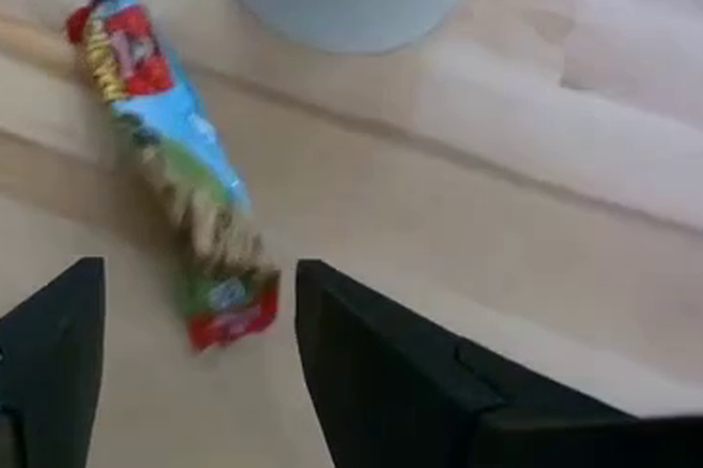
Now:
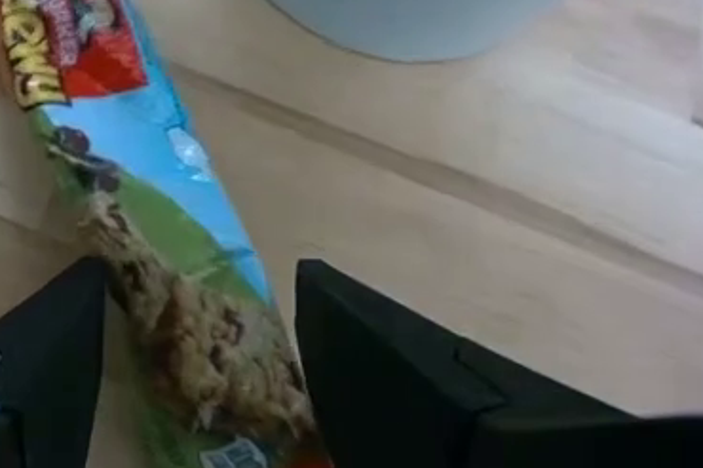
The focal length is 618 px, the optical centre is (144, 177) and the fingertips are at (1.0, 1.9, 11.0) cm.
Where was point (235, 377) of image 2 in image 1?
[227, 245]
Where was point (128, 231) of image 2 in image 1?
[165, 168]
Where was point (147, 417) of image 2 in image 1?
[181, 277]
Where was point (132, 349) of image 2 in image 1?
[169, 234]
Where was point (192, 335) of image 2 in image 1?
[202, 225]
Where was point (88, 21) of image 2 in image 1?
[140, 51]
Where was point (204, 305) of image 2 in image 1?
[209, 208]
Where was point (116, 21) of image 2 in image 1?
[156, 50]
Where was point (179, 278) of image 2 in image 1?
[195, 193]
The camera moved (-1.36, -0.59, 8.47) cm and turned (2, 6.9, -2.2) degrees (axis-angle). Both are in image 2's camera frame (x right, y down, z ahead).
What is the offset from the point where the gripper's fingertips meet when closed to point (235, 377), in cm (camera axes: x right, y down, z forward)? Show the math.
In image 1: (227, 245)
Lens distortion: small
With the camera's turn undone = (227, 245) rotated by (-2, -6.9, 2.2) degrees = (149, 268)
Shift in y = 268 − 377 = -109 px
Pixels from centre = 268 − 177 = 91 px
Depth = (focal length × move down − pixels from centre × move ahead) ÷ shift = (618 × (-0.59) − 91 × 8.47) ÷ (-109) = (-364.62 − 770.77) ÷ (-109) = -1135.39 ÷ (-109) = 10.4 cm
Right of the camera = (x − centre x) × depth ÷ focal length = (235 − 144) × 10.4 ÷ 618 = 1.5 cm
Down from the camera = (y − centre y) × depth ÷ focal length = (377 − 177) × 10.4 ÷ 618 = 3.4 cm
Offset = (right, down, depth) − fingertips = (1.5, 3.4, 10.4) − (1.0, 1.9, 11.0) = (0.5, 1.5, -0.6) cm
Between the fingers? maybe
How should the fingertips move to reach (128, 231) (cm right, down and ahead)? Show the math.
In image 1: (165, 168)
Lens distortion: small
With the camera's turn undone = (165, 168) rotated by (-2, -6.9, 2.2) degrees = (90, 189)
Shift in y = 189 − 231 = -42 px
Pixels from centre = 189 − 177 = 12 px
Depth = (focal length × move down − pixels from centre × move ahead) ÷ shift = (618 × (-0.59) − 12 × 8.47) ÷ (-42) = (-364.62 − 101.64) ÷ (-42) = -466.26 ÷ (-42) = 11.1 cm
Right of the camera = (x − centre x) × depth ÷ focal length = (128 − 144) × 11.1 ÷ 618 = -0.3 cm
Down from the camera = (y − centre y) × depth ÷ focal length = (231 − 177) × 11.1 ÷ 618 = 1.0 cm
Offset = (right, down, depth) − fingertips = (-0.3, 1.0, 11.1) − (1.0, 1.9, 11.0) = (-1.3, -0.9, 0.1) cm
Between the fingers? yes
